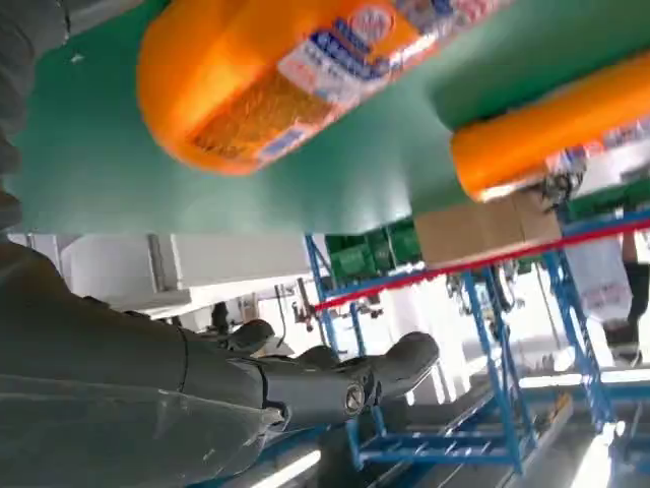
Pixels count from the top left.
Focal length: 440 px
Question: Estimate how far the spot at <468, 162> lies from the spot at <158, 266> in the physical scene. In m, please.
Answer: Around 1.024 m

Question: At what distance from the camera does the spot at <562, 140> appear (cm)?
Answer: Around 39.1 cm

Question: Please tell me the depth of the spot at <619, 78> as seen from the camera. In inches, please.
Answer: Around 14.2 in

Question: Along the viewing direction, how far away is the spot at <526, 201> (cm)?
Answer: Around 82.5 cm

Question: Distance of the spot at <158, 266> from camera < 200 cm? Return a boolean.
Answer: True

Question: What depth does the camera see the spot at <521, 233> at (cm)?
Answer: Around 79.9 cm

